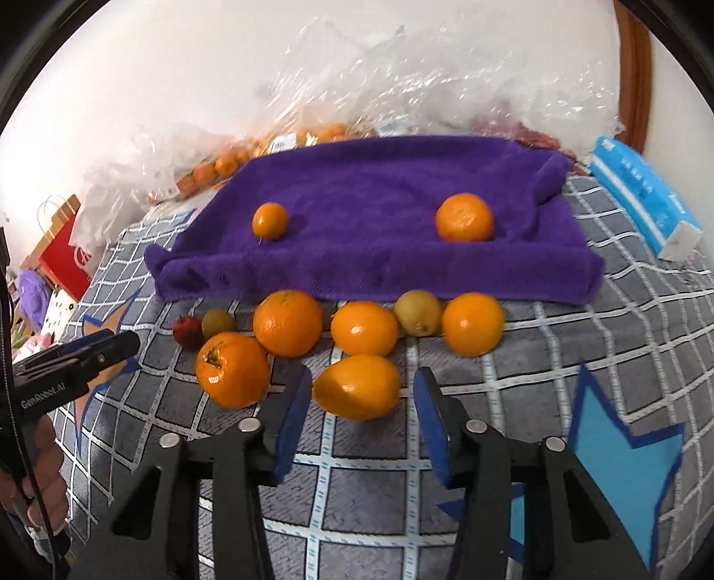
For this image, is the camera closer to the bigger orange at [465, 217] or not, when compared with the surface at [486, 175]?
Yes
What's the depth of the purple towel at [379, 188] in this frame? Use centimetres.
25.8 centimetres
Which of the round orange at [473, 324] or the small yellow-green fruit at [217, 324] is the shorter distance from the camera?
The round orange
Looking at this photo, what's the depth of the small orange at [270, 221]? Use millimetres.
215 millimetres
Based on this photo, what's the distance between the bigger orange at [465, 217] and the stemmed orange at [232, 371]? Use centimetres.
16.8 centimetres
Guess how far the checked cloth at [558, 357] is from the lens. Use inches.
5.0 inches
